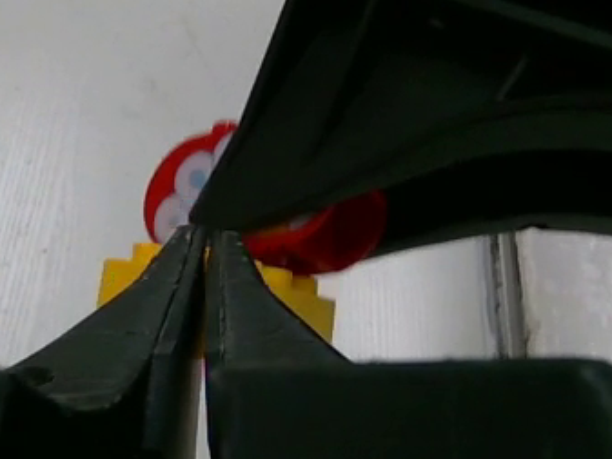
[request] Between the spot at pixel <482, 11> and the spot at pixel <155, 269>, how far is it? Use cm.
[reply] About 8.8 centimeters.
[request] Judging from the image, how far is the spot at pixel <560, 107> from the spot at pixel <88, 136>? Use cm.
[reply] About 39.9 centimeters.
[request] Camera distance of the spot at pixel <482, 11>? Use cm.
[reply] About 14.9 centimeters.
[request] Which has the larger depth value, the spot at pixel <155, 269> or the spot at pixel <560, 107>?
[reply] The spot at pixel <560, 107>.
